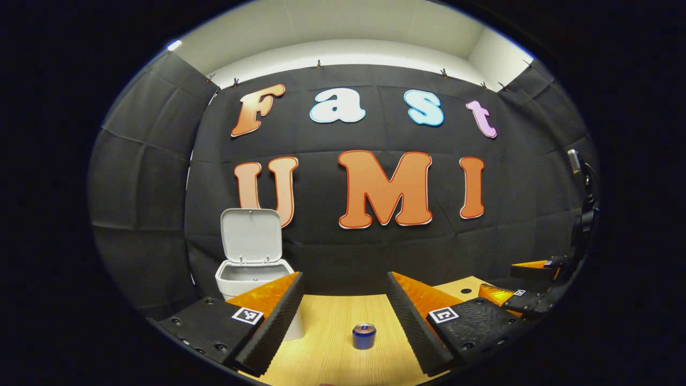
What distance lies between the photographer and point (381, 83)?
67.3 cm

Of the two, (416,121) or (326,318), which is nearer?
(326,318)

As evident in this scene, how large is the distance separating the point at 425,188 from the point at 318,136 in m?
0.508

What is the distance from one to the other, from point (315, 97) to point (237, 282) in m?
0.893

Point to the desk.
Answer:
[332, 342]

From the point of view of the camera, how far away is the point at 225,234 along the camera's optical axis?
1.513 feet

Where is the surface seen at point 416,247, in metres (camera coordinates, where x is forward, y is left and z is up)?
(0.660, -0.314, -0.254)

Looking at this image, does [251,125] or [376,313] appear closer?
[376,313]

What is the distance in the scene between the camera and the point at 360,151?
64.8cm

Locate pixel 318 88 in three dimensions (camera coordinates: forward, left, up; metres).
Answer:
(0.717, 0.127, 0.627)

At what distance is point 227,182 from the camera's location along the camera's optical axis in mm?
710

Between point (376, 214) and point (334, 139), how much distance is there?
0.385 metres

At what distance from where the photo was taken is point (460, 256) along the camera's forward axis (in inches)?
25.96

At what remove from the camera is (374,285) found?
67.8 cm

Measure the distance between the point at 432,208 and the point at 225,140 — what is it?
1.088 meters

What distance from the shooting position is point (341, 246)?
659mm

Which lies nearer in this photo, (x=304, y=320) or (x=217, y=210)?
(x=304, y=320)

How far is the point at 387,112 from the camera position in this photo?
0.666 meters
